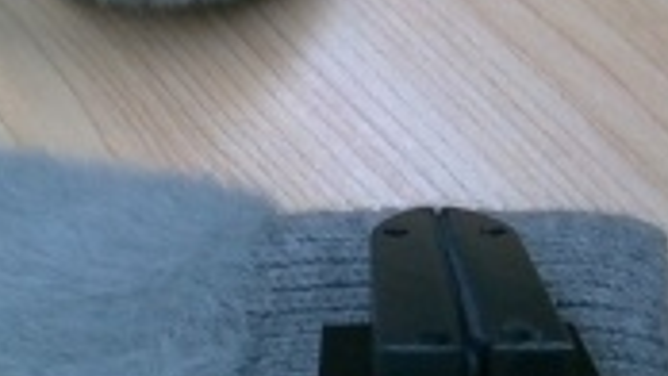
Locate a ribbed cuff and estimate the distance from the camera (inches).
<589, 278>, 4.5 inches
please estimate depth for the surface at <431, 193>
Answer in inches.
6.3 inches.
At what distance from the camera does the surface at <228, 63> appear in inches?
6.9 inches.
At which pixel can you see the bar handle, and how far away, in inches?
Not found.
